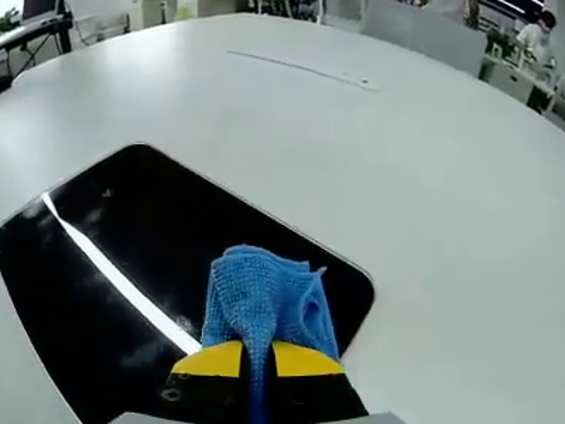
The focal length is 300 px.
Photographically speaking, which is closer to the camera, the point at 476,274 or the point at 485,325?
the point at 485,325

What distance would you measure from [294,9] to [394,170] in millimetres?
4206

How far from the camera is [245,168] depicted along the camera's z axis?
230mm

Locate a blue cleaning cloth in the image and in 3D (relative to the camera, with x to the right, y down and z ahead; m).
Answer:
(260,300), at (-0.008, 0.033, 0.109)

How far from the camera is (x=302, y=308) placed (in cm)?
11.6

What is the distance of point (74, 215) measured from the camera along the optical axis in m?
0.169

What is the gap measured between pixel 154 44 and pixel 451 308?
2.399 ft

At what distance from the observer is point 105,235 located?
161mm

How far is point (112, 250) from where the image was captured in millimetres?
153

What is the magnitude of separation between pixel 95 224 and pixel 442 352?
226 millimetres

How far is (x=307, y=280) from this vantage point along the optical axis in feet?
0.408

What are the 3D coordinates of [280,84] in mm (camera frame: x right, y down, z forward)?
(1, -177, 385)

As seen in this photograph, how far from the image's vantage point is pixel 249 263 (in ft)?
0.389

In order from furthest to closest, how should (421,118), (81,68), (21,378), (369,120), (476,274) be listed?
(81,68) → (421,118) → (369,120) → (476,274) → (21,378)

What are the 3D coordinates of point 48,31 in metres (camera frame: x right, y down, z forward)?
(-0.655, -0.535, 0.536)

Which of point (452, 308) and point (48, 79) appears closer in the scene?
point (452, 308)

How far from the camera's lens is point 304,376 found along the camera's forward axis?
0.264 ft

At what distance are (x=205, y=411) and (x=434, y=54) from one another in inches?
43.82

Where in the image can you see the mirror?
[112, 277]
